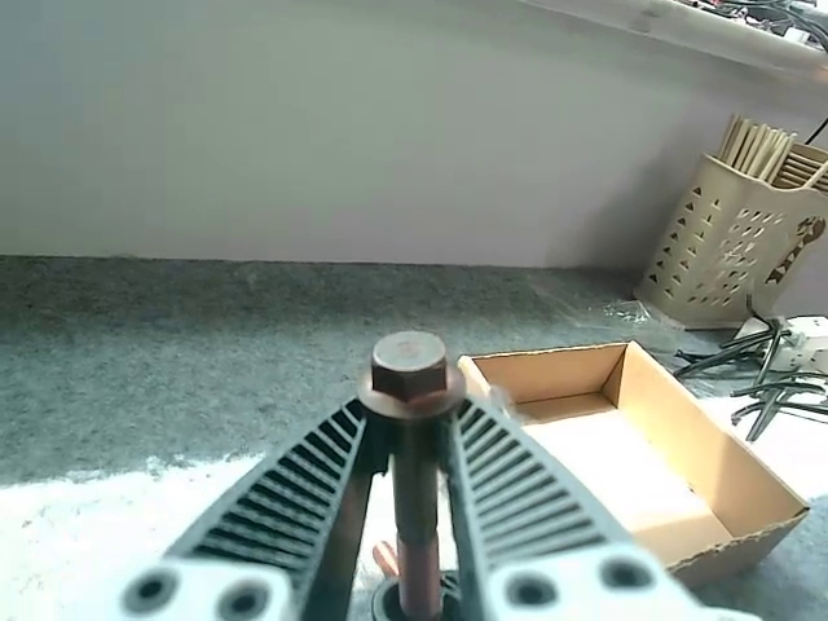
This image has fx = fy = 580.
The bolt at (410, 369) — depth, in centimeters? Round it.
Estimated at 12 centimeters.
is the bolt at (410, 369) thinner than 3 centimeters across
yes
